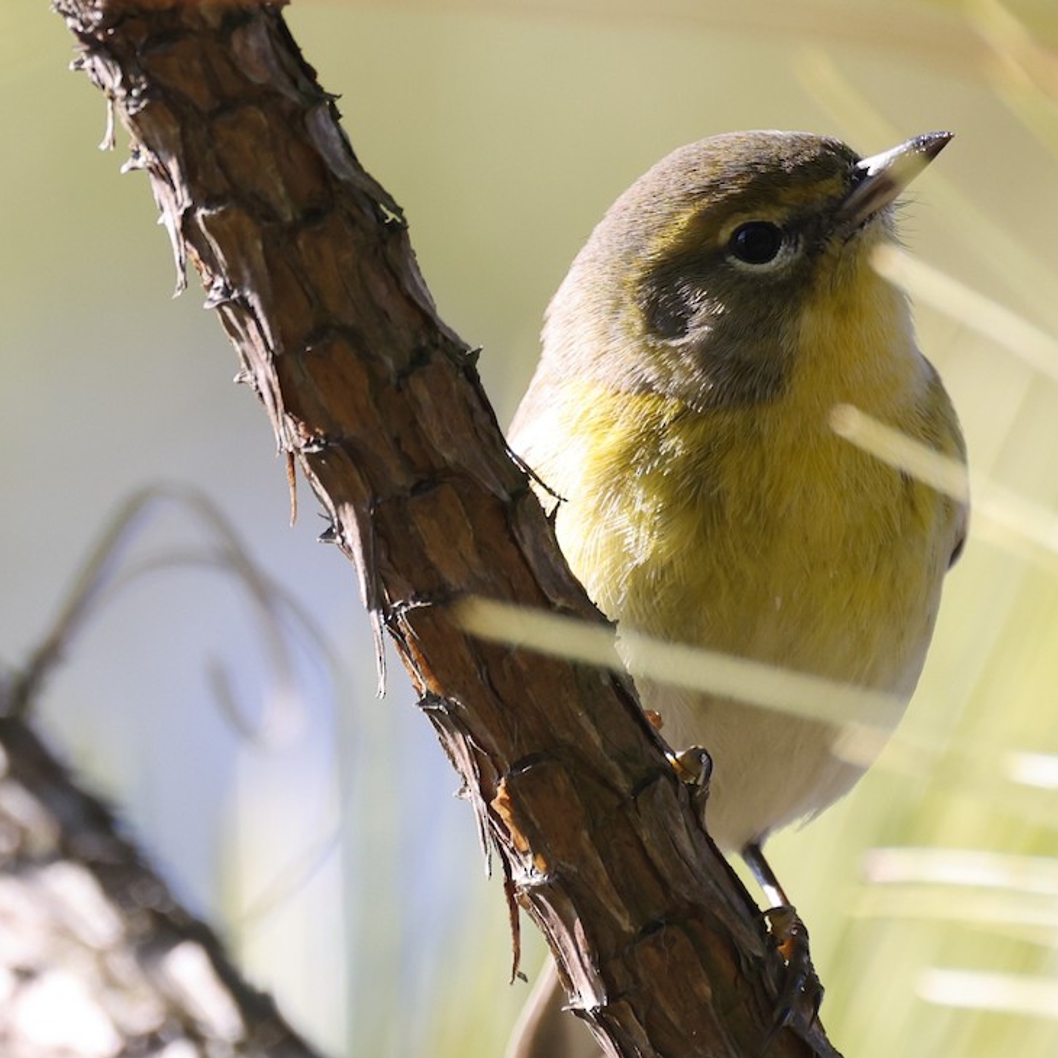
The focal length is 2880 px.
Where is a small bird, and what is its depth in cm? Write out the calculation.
Position in the image: (744, 467)
Endpoints: (597, 1057), (764, 132)
Apparent size = √((764 − 597)² + (1057 − 132)²) = 940 px
Physical size ≈ 10.5 cm
Depth = focal length × physical size / apparent size = 2880 × 10.5 / 940 = 32.2 cm
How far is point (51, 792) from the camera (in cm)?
26.4
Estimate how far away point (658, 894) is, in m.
0.221
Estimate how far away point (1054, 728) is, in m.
0.265
